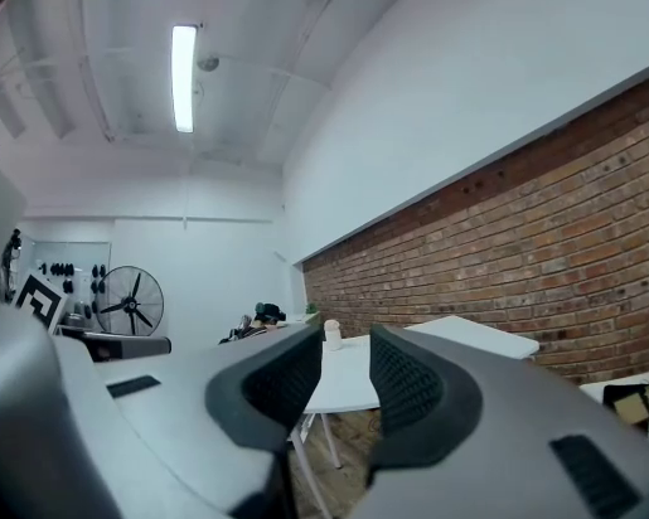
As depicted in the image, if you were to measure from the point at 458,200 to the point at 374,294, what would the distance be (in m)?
0.920

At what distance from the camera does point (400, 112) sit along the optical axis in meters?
0.888

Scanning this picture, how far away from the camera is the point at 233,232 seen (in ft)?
8.546

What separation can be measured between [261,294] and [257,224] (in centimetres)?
101.8

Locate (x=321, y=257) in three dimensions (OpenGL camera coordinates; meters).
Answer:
(-0.031, 0.021, -2.253)

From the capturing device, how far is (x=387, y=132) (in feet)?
3.293

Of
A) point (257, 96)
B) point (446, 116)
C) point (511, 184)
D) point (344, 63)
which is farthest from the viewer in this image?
point (257, 96)

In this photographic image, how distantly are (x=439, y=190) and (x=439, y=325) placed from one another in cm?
72.6

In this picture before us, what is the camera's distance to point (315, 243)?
204.2 centimetres

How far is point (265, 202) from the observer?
2.884 metres

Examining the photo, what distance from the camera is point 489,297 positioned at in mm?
718

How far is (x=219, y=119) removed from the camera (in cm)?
192.9

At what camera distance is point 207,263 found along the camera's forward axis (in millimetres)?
2377

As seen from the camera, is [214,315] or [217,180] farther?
[217,180]

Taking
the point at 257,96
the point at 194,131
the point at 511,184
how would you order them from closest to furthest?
the point at 511,184, the point at 257,96, the point at 194,131

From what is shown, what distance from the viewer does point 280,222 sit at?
9.629 feet

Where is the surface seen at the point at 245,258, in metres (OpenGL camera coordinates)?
(-1.116, -0.007, -2.605)

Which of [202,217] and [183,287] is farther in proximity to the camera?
[202,217]

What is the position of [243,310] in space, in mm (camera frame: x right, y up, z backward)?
(-1073, -691, -2460)

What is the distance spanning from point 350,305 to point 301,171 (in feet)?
5.717

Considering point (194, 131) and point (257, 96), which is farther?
point (194, 131)

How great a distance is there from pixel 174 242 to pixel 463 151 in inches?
122.03

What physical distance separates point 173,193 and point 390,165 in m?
2.931
